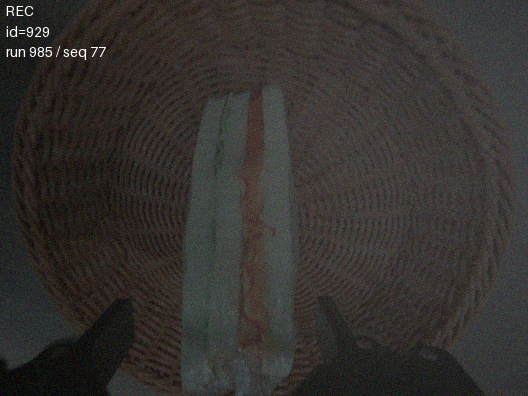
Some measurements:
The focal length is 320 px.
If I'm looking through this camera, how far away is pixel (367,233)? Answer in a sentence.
As far as I can tell, pixel (367,233) is 8.8 inches from the camera.
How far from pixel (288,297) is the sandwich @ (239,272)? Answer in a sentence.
Measured in 3D, the distance from the sandwich @ (239,272) to pixel (288,297) is 0.9 inches.
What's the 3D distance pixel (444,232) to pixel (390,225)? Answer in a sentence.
A straight line from pixel (444,232) to pixel (390,225) would be 1.3 inches long.
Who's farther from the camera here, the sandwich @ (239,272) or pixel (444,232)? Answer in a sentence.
Of the sandwich @ (239,272) and pixel (444,232), the one sitting further away is pixel (444,232).
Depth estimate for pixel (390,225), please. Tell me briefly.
Measured from the camera, pixel (390,225) is 8.7 inches away.
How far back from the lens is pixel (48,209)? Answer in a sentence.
The estimated depth of pixel (48,209) from the camera is 8.1 inches.
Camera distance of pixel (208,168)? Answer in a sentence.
Relative to the camera, pixel (208,168) sits at a depth of 6.3 inches.
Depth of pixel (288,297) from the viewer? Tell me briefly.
The camera sees pixel (288,297) at a depth of 5.4 inches.
